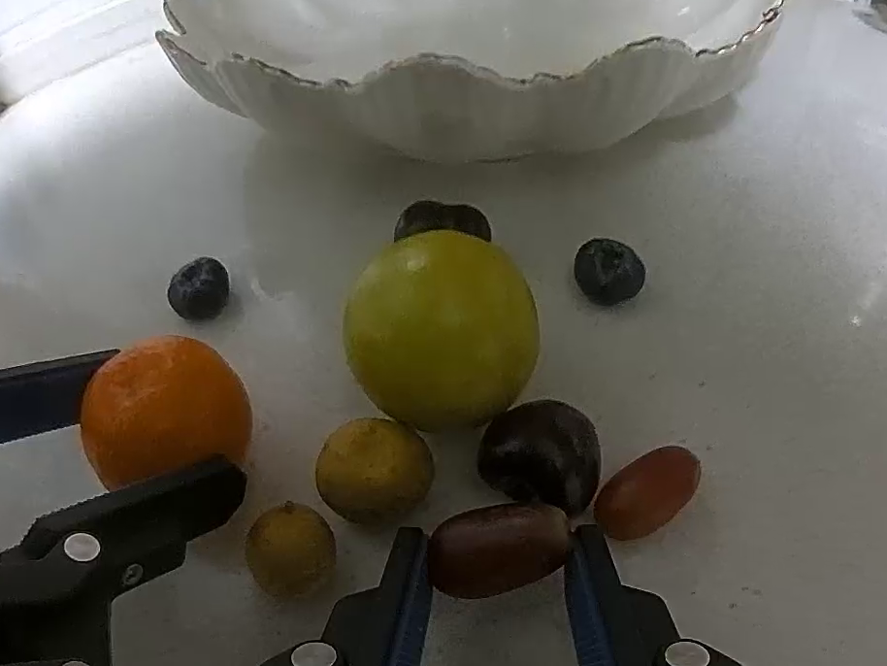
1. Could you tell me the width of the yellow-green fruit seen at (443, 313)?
4.5 cm
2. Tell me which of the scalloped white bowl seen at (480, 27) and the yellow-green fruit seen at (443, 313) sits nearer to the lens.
the yellow-green fruit
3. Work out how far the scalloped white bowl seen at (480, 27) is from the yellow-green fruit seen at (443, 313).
24.0 cm
